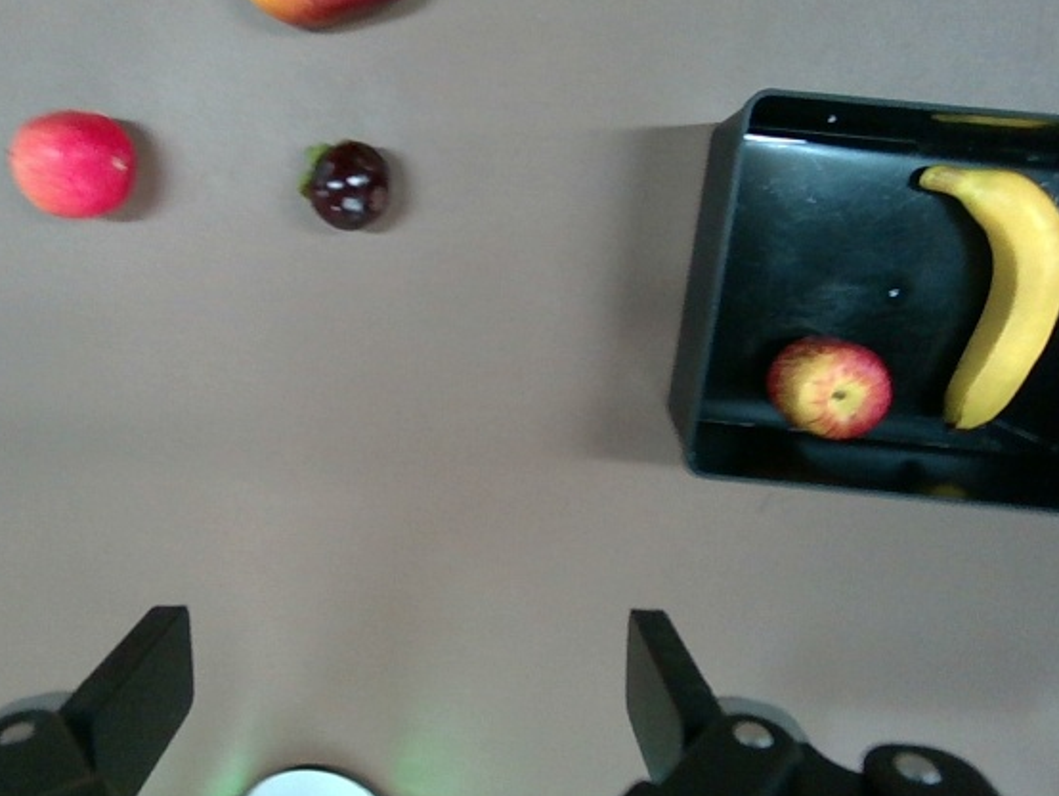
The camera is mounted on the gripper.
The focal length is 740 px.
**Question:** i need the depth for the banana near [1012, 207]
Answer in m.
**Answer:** 0.496

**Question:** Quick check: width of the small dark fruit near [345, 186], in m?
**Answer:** 0.060

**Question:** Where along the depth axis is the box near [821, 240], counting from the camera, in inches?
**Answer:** 21.3

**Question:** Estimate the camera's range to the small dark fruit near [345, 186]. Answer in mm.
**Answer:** 503

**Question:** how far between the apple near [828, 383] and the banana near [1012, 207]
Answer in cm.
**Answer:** 17.2

